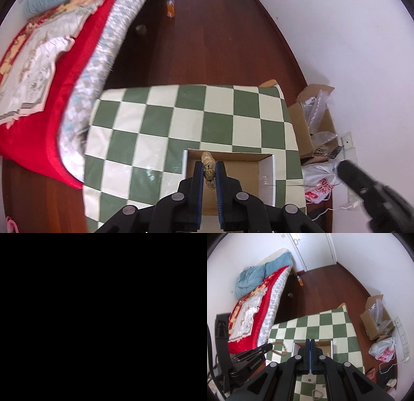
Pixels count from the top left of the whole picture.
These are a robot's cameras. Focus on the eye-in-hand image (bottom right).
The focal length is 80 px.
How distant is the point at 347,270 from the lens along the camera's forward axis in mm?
1352

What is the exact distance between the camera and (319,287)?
137.1cm

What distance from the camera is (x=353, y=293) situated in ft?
3.468

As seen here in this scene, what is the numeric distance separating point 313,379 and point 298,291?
1.514 meters

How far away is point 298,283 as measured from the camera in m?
1.699

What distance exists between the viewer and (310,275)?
68.15 inches

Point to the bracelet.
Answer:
(283,352)

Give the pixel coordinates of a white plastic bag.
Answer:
[384,352]

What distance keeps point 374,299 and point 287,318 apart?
47.13 inches

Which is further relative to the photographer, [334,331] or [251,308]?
[251,308]

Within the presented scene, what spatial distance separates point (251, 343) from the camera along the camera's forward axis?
19.54 inches

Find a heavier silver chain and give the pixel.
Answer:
[317, 394]

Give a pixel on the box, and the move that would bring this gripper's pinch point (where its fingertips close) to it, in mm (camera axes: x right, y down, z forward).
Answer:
(332, 348), offset (91, 77, 180)

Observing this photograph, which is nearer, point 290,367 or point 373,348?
point 290,367

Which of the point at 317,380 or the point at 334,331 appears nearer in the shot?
the point at 317,380

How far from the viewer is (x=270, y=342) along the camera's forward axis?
1.698 feet

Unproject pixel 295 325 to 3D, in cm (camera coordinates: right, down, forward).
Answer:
(-9.4, 3.3, 51.8)

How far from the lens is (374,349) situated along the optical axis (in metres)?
0.541

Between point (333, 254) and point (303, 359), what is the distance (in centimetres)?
236.4

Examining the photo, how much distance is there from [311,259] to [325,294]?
1.287 metres

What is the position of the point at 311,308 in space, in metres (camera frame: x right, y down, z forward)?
(0.023, -0.177, 1.157)
